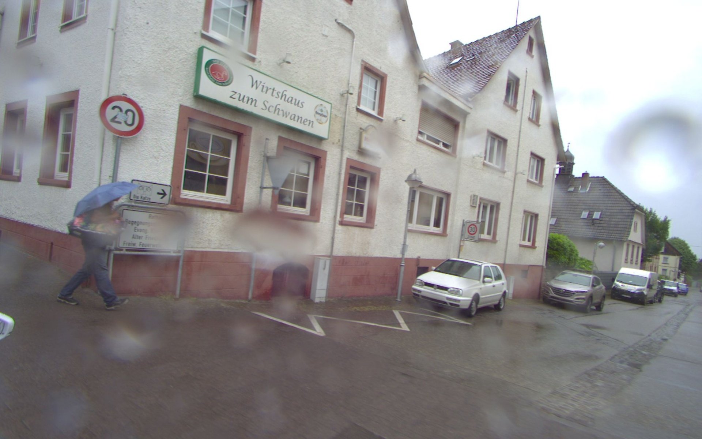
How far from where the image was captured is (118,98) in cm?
528

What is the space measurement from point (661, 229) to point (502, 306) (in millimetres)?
38296

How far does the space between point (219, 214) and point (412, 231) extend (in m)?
6.43

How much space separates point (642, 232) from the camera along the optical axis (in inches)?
1409

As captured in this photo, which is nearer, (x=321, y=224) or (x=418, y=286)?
(x=321, y=224)

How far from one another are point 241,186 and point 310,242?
6.81 ft

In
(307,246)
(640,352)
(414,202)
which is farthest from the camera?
(414,202)

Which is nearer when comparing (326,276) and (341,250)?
(326,276)

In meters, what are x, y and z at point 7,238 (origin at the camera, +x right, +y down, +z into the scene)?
(-7.15, 0.18, 7.47)

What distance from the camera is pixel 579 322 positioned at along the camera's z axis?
12404 millimetres

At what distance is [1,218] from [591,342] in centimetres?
1376

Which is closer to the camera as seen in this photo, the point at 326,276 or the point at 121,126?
the point at 121,126

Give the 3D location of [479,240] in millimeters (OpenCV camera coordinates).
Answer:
(4380, 363, 12457)

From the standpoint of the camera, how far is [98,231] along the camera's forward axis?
16.2 ft

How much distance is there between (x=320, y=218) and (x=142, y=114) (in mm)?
4108

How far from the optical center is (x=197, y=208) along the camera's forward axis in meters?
6.35

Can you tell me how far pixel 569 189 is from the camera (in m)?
37.3

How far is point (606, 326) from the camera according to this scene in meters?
12.8

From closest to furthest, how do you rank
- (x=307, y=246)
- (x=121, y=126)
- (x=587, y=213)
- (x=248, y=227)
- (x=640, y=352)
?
(x=121, y=126) → (x=248, y=227) → (x=307, y=246) → (x=640, y=352) → (x=587, y=213)

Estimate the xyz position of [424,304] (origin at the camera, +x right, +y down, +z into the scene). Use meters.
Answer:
(2.08, 2.08, 10.45)

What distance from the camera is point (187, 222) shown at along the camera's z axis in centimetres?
619

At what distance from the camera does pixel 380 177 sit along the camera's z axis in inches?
391

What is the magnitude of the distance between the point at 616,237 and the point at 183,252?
3573 centimetres
